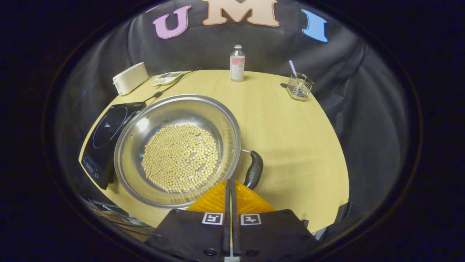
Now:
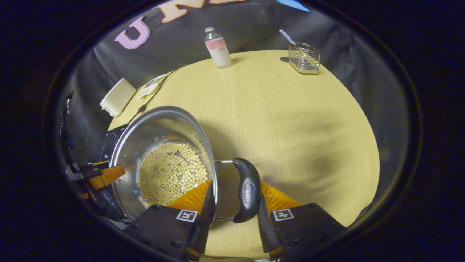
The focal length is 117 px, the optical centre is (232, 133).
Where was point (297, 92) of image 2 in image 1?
[286, 111]
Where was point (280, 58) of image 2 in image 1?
[281, 83]
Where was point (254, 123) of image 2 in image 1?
[253, 124]
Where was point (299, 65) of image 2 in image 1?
[293, 92]
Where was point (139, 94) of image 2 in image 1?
[154, 82]
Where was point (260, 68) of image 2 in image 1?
[264, 88]
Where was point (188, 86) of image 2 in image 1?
[205, 88]
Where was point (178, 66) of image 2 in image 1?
[195, 68]
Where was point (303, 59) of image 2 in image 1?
[298, 88]
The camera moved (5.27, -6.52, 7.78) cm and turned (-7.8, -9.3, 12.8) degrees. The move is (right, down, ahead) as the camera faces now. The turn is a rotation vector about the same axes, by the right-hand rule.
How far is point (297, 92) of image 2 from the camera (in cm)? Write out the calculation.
Match in image 1: (286, 111)
Lens distortion: too large to triangulate
Depth ≈ 22.6 cm
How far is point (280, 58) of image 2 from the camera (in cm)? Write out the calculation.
Match in image 1: (281, 83)
Lens distortion: too large to triangulate
Depth ≈ 32.0 cm
